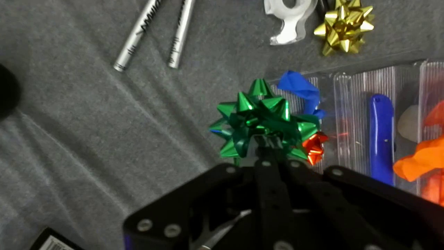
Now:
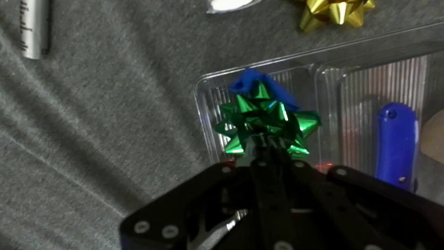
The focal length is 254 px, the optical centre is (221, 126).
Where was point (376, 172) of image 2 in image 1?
[371, 138]
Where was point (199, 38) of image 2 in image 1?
[264, 58]
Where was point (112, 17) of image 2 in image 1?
[217, 46]
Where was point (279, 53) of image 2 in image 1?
[310, 68]
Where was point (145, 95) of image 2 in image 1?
[229, 92]
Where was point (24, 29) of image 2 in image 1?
[174, 51]
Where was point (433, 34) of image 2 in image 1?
[400, 58]
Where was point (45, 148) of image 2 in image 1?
[166, 124]
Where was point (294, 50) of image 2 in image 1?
[318, 66]
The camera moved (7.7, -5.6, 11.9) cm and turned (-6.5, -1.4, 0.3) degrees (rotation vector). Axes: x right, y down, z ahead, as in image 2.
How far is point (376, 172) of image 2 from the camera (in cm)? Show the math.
Same point in image 1: (371, 138)
Lens distortion: small
With the camera's turn undone = (371, 138) rotated by (6.5, 1.4, -0.3) degrees = (380, 108)
Parallax in y = 108 - 172 = -64 px
Pixels from centre = 108 - 126 = -18 px
Depth = (focal length * move down - pixels from centre * move ahead) / parallax = (254 * (-5.6) - (-18) * 11.9) / (-64) = (-1422.4 - (-214.2)) / (-64) = -1208.2 / (-64) = 18.9 cm
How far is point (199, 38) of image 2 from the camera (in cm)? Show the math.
Same point in image 1: (264, 58)
Lens distortion: small
With the camera's turn undone = (264, 58) rotated by (6.5, 1.4, -0.3) degrees = (272, 25)
Parallax in x = 272 - 199 = 73 px
Pixels from centre = 272 - 221 = 51 px
Depth = (focal length * move right - pixels from centre * move ahead) / parallax = (254 * 7.7 - 51 * 11.9) / 73 = (1955.8 - 606.9) / 73 = 1348.9 / 73 = 18.5 cm
